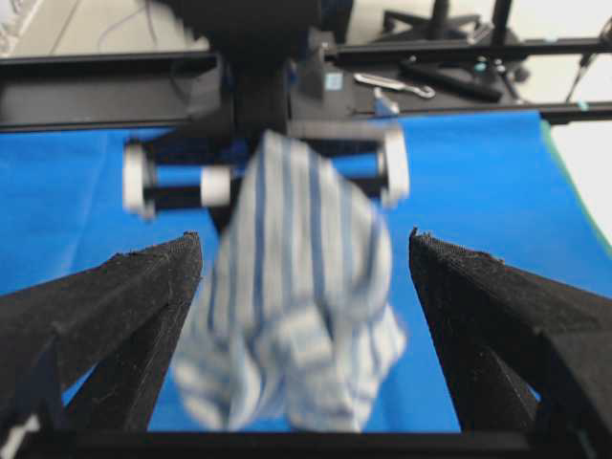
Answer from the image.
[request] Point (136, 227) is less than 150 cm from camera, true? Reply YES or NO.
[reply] YES.
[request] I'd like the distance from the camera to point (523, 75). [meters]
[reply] 0.834 m.
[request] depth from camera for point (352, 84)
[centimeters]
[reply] 81.2 cm.
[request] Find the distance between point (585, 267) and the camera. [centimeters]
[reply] 55.2 cm.
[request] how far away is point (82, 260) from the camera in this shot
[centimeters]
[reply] 56.9 cm.
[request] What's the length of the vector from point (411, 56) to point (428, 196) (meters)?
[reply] 0.319 m.
